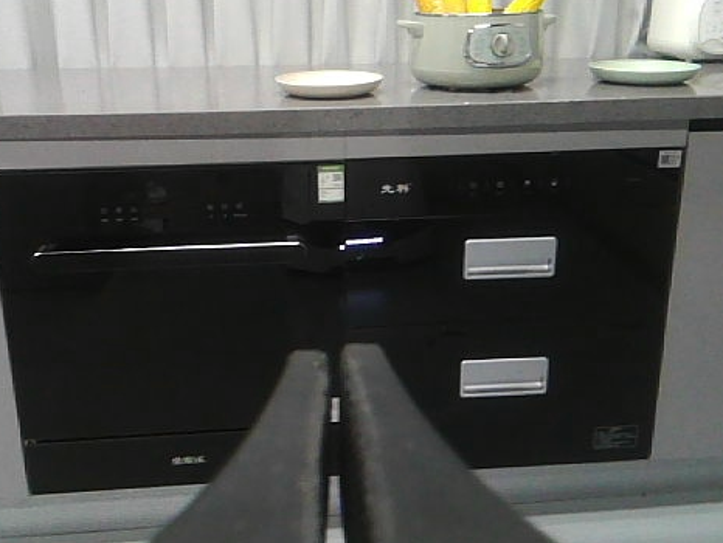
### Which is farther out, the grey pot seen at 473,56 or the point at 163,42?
the point at 163,42

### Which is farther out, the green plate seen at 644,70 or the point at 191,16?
the point at 191,16

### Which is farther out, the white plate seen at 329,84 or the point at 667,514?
the point at 667,514

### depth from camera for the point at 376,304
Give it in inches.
54 in

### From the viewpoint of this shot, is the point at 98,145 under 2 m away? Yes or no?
yes

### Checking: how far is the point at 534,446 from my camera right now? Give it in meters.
1.52 m

